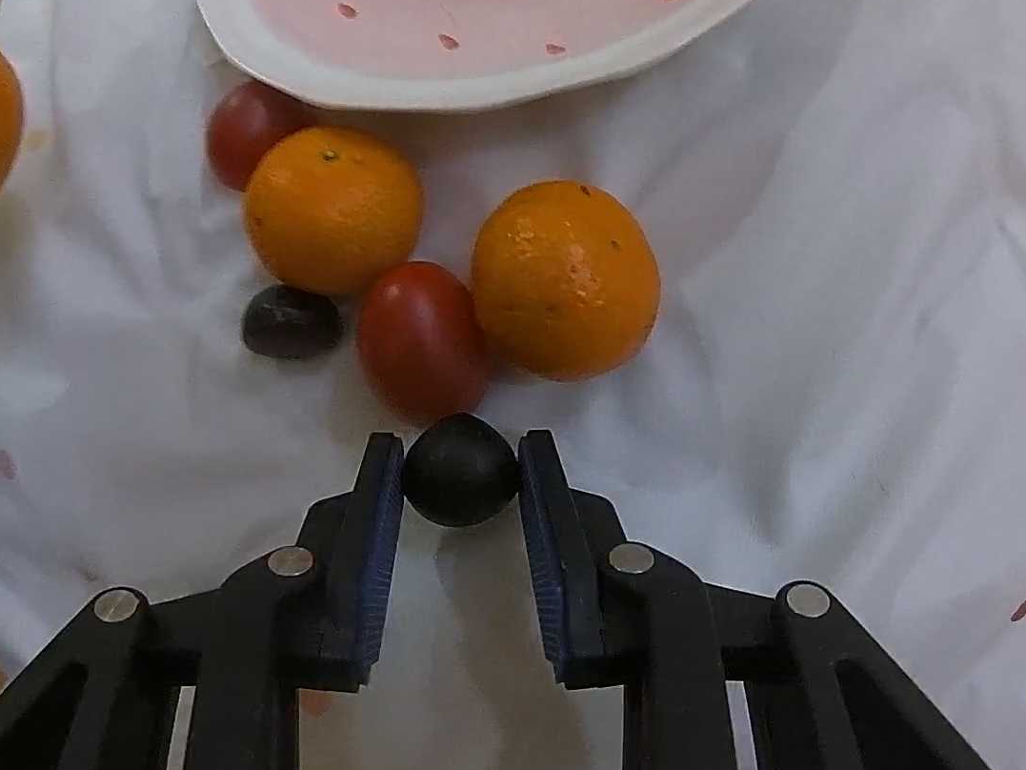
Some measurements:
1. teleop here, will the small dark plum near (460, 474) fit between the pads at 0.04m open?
yes
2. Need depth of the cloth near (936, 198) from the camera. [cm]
about 10.8cm
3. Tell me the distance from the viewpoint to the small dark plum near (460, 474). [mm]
about 117mm
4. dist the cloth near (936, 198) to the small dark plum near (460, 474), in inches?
about 5.2in
